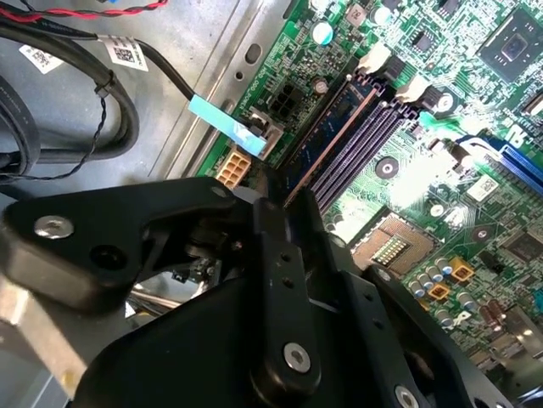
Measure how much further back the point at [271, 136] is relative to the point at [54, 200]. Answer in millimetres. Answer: 83 mm
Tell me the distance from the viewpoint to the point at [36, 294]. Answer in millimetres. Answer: 63 mm
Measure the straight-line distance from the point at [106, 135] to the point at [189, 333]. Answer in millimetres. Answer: 147 mm
